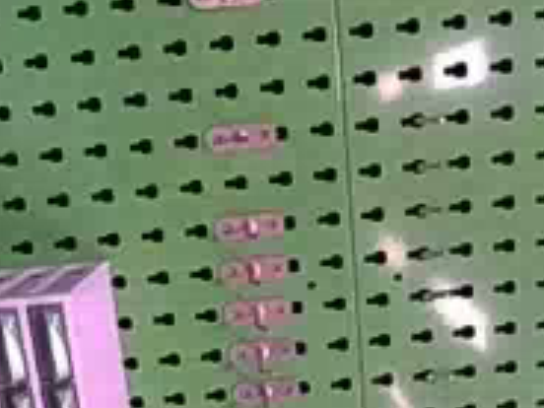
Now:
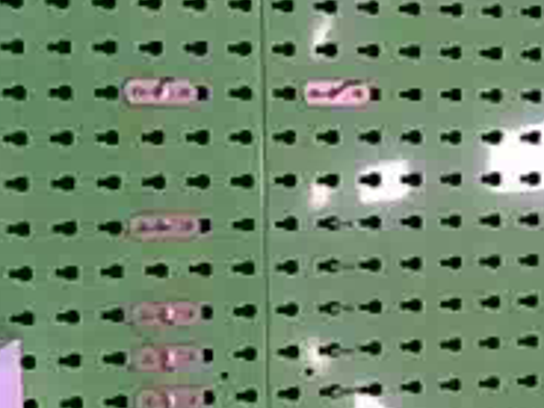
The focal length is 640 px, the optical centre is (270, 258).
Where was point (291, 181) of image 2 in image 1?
[370, 79]
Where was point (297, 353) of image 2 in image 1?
[384, 258]
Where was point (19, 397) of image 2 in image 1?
[113, 317]
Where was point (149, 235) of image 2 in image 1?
[226, 147]
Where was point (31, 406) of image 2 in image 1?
[125, 323]
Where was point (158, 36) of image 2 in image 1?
out of view
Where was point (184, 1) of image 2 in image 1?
out of view
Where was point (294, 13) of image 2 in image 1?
out of view
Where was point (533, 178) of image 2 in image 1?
out of view
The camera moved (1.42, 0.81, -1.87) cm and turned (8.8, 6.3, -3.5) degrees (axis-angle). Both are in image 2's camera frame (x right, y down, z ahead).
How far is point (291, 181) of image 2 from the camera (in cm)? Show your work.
Same point in image 1: (370, 79)
Lens distortion: small
With the camera's turn undone = (370, 79) rotated by (-8.8, -6.3, 3.5) degrees = (304, 187)
Parallax in x = 304 - 291 = 13 px
Pixels from centre = 304 - 270 = 34 px
Depth = (focal length × move right - pixels from centre × move ahead) / parallax = (640 × 1.42 - 34 × (-1.87)) / 13 = (908.8 - (-63.58)) / 13 = 972.38 / 13 = 74.8 cm
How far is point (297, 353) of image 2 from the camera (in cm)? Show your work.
Same point in image 1: (384, 258)
Lens distortion: small
With the camera's turn undone = (384, 258) rotated by (-8.8, -6.3, 3.5) degrees = (310, 361)
Parallax in x = 310 - 297 = 13 px
Pixels from centre = 310 - 270 = 40 px
Depth = (focal length × move right - pixels from centre × move ahead) / parallax = (640 × 1.42 - 40 × (-1.87)) / 13 = (908.8 - (-74.8)) / 13 = 983.6 / 13 = 75.7 cm
